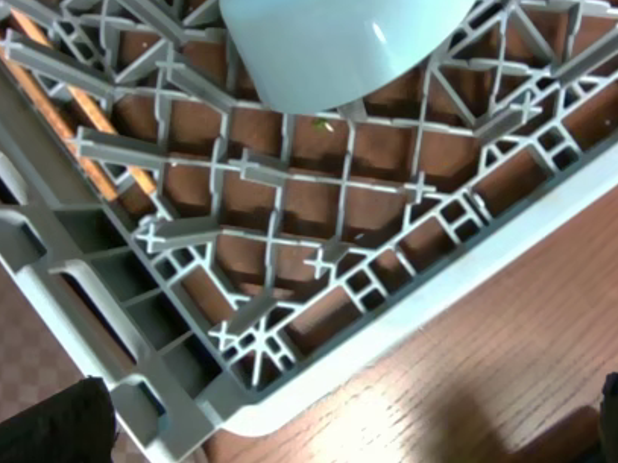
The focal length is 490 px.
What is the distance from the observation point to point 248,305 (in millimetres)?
253

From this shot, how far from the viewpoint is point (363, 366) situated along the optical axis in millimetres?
276

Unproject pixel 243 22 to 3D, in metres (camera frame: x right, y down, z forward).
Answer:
(-0.027, -0.087, 0.208)

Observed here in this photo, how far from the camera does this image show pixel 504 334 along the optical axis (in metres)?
0.287

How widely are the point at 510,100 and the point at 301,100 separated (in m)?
0.115

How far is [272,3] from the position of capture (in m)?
0.195

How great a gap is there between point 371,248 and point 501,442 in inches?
5.74

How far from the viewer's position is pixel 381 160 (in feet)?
0.953

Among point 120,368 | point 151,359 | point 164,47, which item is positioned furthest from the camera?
point 164,47

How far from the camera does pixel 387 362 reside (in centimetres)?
29.9

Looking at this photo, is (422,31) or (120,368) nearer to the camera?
(422,31)

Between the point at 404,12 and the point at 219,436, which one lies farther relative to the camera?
the point at 219,436

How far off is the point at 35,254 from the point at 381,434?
218mm

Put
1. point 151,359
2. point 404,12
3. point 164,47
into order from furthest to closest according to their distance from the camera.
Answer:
point 164,47, point 151,359, point 404,12

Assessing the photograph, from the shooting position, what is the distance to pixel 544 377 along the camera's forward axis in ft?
0.936

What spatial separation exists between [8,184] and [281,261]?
14.6 cm

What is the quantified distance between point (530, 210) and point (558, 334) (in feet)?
0.278

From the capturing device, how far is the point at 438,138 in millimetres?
281

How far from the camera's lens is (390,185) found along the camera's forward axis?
27.8 cm

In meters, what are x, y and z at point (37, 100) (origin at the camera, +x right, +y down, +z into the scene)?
(-0.160, -0.077, 0.305)

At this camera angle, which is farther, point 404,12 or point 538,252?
point 538,252

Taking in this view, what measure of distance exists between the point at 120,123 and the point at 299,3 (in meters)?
0.166

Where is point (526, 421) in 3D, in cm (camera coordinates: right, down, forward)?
(13.3, 11.6, 28.8)
